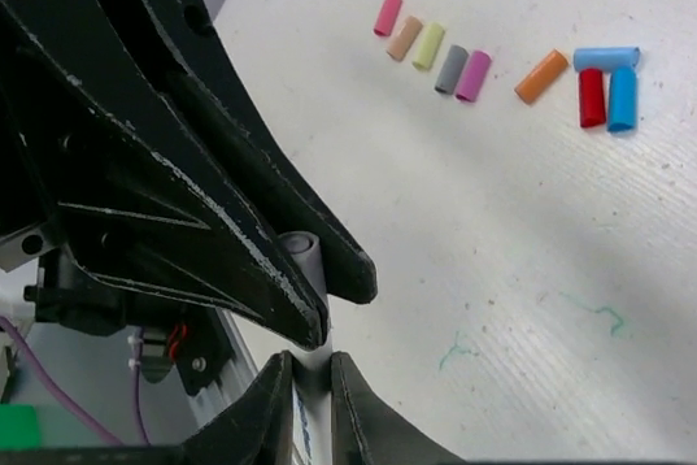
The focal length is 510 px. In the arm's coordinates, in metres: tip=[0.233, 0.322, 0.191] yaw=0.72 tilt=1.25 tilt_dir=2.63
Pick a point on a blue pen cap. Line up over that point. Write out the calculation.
Blue pen cap: pixel (622, 117)
Going straight down, the gripper lands at: (547, 362)
Offset right in the picture ≈ 0.054 m
Offset up in the picture ≈ 0.122 m
Picture right, in the arm's axes = (cos(yaw), sin(yaw)) = (cos(0.72), sin(0.72)) = (0.752, 0.659)
Picture up, in the arm's axes = (-sin(yaw), cos(yaw)) = (-0.659, 0.752)
Move = offset right × picture right + offset up × picture up = 0.054 × (0.752, 0.659) + 0.122 × (-0.659, 0.752) = (-0.040, 0.127) m
Target = tip + move = (0.233, 0.322) + (-0.040, 0.127) = (0.193, 0.449) m
Distance to move = √((-0.040)² + 0.127²) = 0.133 m
Lined up before moving (within 0.02 m)? 0.133 ≥ 0.02, so no
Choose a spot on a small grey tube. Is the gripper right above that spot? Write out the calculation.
Small grey tube: pixel (457, 55)
Going straight down, the gripper lands at: (547, 362)
Offset right in the picture ≈ -0.035 m
Offset up in the picture ≈ 0.205 m
Picture right, in the arm's axes = (cos(yaw), sin(yaw)) = (cos(0.72), sin(0.72)) = (0.752, 0.659)
Picture up, in the arm's axes = (-sin(yaw), cos(yaw)) = (-0.659, 0.752)
Move = offset right × picture right + offset up × picture up = -0.035 × (0.752, 0.659) + 0.205 × (-0.659, 0.752) = (-0.161, 0.131) m
Target = tip + move = (0.233, 0.322) + (-0.161, 0.131) = (0.072, 0.453) m
Distance to move = √((-0.161)² + 0.131²) = 0.208 m
Lined up (within 0.02 m)? 0.208 ≥ 0.02, so no
